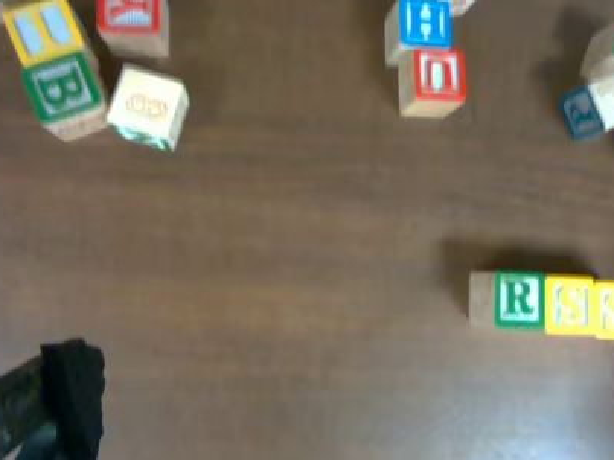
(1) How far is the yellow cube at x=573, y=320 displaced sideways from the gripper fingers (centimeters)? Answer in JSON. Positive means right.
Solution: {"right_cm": 12.6}
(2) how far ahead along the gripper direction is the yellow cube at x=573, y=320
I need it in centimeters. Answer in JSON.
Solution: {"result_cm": 13.9}
